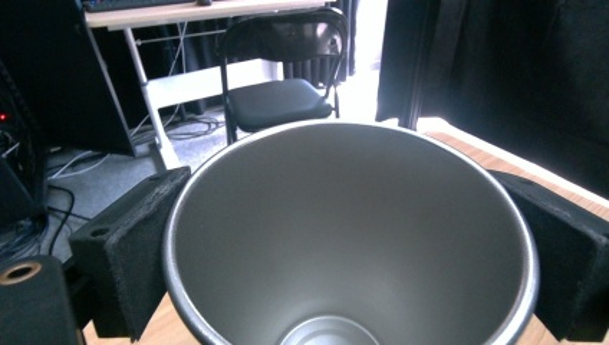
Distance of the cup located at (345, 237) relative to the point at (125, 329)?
It's about 75 millimeters.
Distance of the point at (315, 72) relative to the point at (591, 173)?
It's about 1729 millimeters.
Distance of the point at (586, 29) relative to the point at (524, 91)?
It's about 274 millimeters.
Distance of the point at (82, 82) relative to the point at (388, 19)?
It's about 1391 millimeters.
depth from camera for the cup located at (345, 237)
About 118 millimeters from the camera.
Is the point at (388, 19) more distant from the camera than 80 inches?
No
